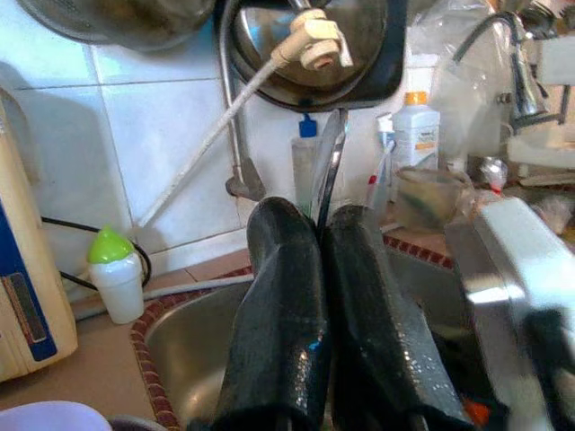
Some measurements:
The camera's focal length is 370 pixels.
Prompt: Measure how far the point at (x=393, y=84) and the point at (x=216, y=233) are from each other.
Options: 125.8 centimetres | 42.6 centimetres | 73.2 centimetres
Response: 42.6 centimetres

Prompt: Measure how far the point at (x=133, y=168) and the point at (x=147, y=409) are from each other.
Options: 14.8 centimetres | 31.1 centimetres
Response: 31.1 centimetres

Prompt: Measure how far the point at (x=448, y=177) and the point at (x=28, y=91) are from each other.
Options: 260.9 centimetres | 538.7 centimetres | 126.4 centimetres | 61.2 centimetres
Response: 61.2 centimetres

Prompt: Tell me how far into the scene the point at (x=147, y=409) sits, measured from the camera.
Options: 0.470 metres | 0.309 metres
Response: 0.309 metres

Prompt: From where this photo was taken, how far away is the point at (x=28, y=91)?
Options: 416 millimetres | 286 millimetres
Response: 416 millimetres

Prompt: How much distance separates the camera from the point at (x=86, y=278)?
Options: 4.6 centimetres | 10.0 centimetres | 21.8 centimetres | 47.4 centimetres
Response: 47.4 centimetres

